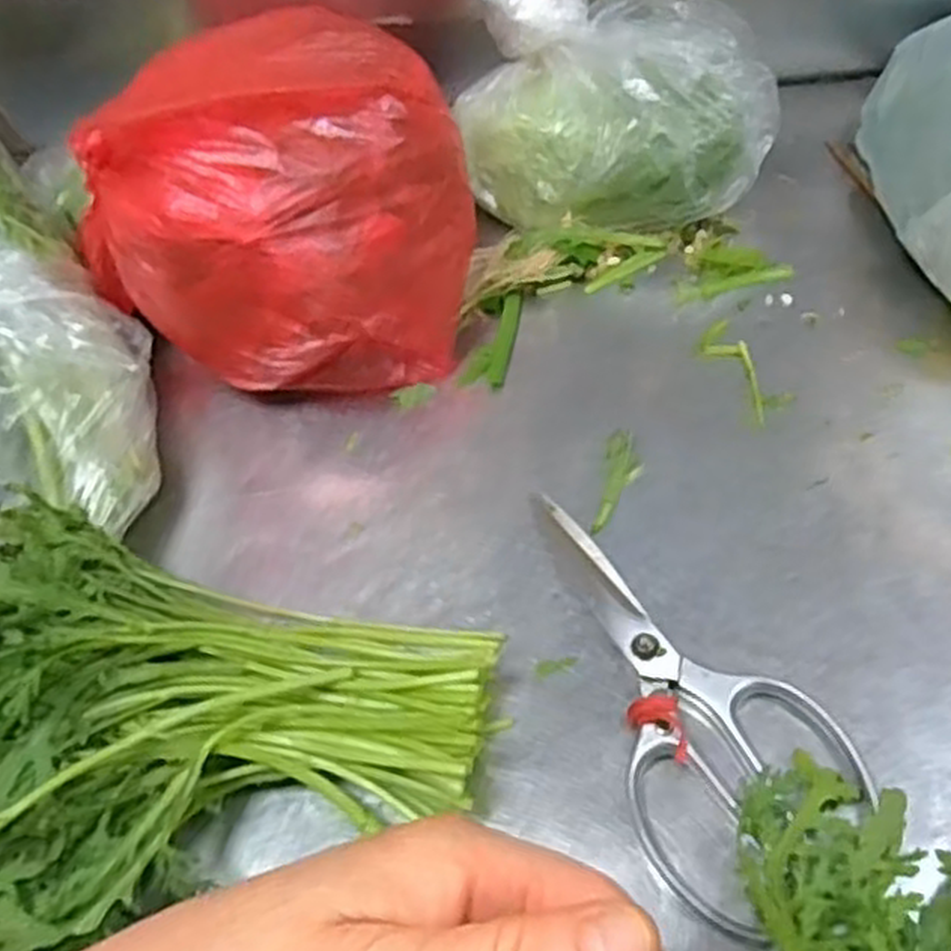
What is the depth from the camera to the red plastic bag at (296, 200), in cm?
51.6
